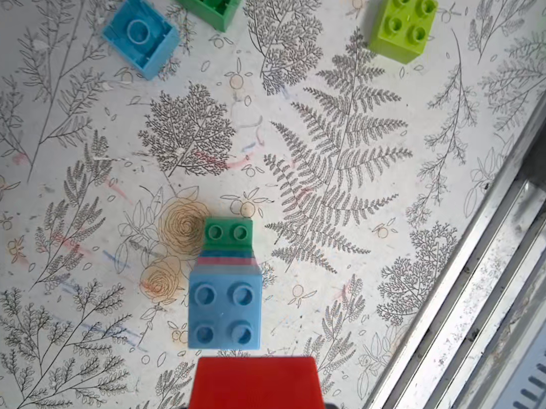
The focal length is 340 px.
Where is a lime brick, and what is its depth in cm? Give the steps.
Pixel: (408, 11)
Edges: (377, 15), (429, 34)
Size in pixels = sqrt((429 - 377)^2 + (34 - 15)^2) = 55 px
True size ≈ 3.4 cm
Depth = focal length * true size / size in pixels = 340 * 3.4 / 55 = 21.0 cm
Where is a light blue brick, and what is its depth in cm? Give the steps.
Pixel: (140, 34)
Edges: (122, 55), (161, 15)
Size in pixels = sqrt((161 - 122)^2 + (55 - 15)^2) = 56 px
True size ≈ 3.3 cm
Depth = focal length * true size / size in pixels = 340 * 3.3 / 56 = 20.0 cm
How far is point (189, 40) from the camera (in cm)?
22.5
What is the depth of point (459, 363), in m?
0.264
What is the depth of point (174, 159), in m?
0.232
